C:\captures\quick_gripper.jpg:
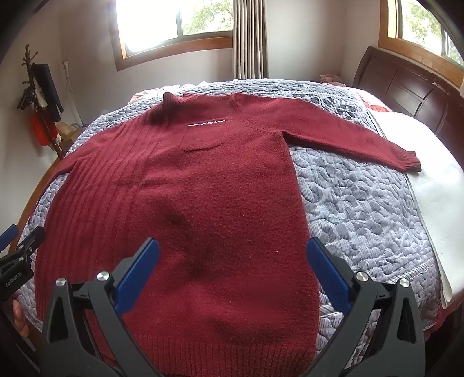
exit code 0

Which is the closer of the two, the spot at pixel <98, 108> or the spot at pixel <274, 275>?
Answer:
the spot at pixel <274, 275>
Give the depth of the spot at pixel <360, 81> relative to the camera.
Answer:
roughly 120.9 centimetres
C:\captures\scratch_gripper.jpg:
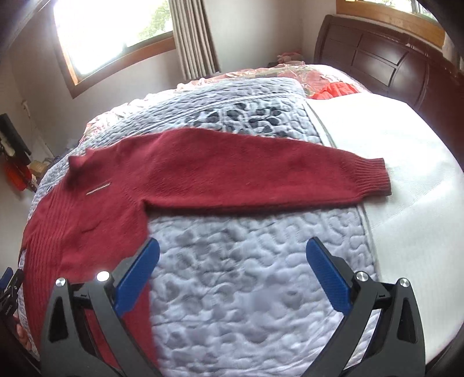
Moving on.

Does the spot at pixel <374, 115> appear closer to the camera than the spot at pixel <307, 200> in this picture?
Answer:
no
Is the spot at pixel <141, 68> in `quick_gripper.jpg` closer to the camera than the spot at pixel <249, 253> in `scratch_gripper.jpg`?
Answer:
no
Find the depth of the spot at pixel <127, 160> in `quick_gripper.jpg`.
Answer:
roughly 34.6 centimetres
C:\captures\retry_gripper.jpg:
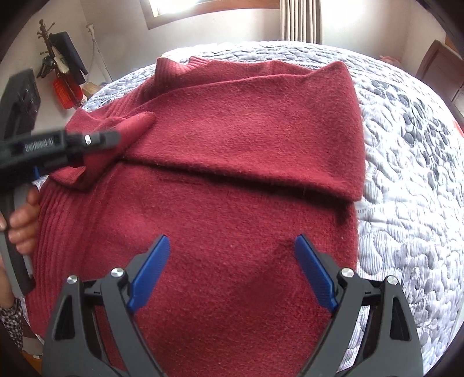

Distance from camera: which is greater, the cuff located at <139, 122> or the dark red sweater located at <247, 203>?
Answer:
the cuff
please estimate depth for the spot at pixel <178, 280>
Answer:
roughly 12.9 centimetres
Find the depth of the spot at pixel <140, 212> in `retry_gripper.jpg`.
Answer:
roughly 16.6 centimetres
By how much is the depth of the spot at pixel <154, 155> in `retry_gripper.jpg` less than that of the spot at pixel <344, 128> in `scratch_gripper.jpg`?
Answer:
10.8 centimetres
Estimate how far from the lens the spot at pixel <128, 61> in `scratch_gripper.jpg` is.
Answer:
roughly 136.4 centimetres
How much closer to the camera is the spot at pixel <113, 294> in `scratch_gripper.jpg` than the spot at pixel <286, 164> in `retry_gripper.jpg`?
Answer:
8.5 centimetres
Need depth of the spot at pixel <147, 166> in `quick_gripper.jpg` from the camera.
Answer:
roughly 32.6 centimetres
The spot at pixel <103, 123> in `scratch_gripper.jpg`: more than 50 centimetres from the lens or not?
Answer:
yes
